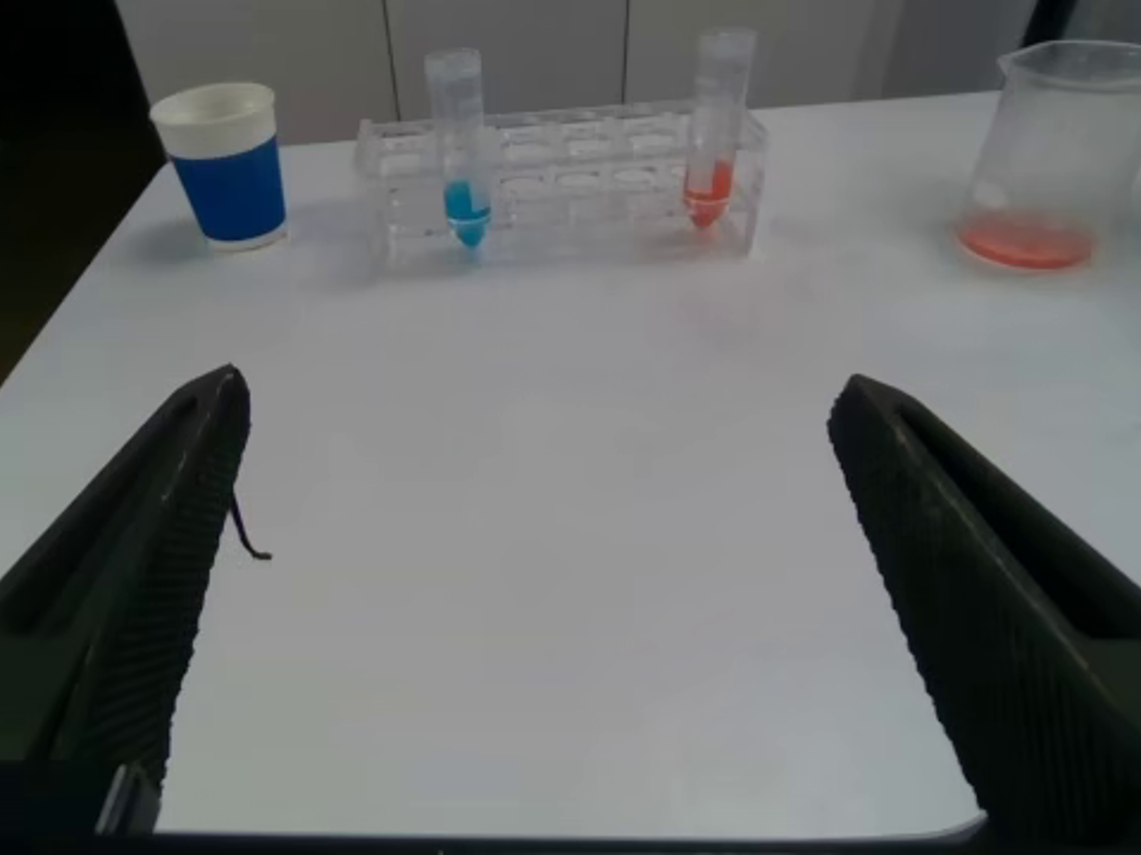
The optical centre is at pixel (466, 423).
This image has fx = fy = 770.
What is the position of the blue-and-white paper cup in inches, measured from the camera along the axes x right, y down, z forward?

(-7.1, -7.9, 19.8)

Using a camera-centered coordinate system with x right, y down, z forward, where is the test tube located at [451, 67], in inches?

(-0.4, -8.0, 17.2)

